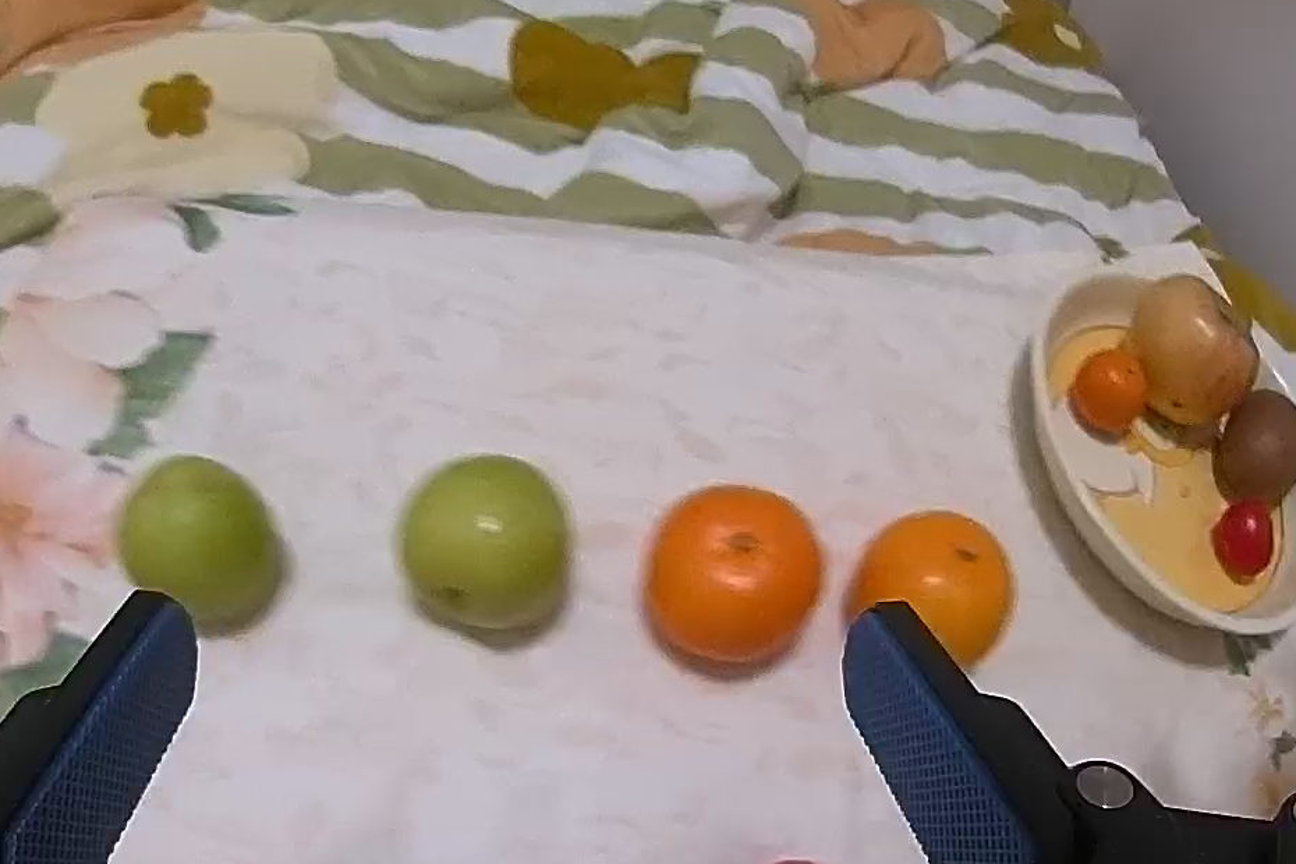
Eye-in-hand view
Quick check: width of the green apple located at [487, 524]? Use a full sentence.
The breadth of the green apple located at [487, 524] is about 5.1 cm.
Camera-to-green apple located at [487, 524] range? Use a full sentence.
The photo places the green apple located at [487, 524] at a depth of 24.7 cm.
